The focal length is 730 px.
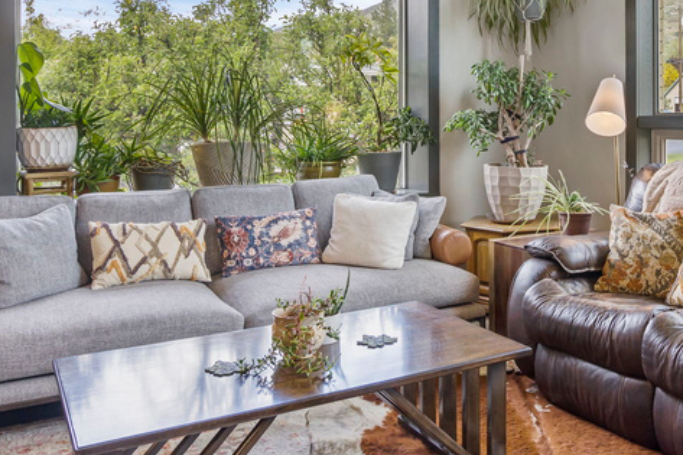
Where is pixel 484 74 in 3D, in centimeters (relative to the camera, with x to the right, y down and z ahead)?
(90, -96, 446)

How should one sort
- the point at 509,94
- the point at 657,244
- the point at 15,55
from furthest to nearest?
1. the point at 509,94
2. the point at 15,55
3. the point at 657,244

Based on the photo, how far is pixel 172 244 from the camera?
3.60 metres

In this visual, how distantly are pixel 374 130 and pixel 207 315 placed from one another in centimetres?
206

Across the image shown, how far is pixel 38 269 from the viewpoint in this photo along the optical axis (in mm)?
3278

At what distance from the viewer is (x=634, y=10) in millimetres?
4139

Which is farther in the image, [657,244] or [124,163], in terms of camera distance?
[124,163]

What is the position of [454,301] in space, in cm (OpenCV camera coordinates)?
(58, 36, 373)

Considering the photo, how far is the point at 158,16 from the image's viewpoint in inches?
164

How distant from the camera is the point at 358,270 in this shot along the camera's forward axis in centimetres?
371

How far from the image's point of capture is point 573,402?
2847 mm

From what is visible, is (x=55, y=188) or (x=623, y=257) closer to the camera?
(x=623, y=257)

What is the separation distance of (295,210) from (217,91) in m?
0.86

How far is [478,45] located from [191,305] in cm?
274

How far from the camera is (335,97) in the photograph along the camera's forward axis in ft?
15.3

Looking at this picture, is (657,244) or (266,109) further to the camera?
(266,109)

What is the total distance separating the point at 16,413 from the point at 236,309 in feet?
2.99

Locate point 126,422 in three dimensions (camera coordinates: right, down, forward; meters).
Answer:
(-0.49, 0.45, 1.92)

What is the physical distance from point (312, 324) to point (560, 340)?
1139 millimetres

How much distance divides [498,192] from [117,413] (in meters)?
2.95

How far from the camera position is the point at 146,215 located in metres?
3.70

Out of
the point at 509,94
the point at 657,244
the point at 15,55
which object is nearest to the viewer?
the point at 657,244

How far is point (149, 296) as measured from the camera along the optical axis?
327 centimetres
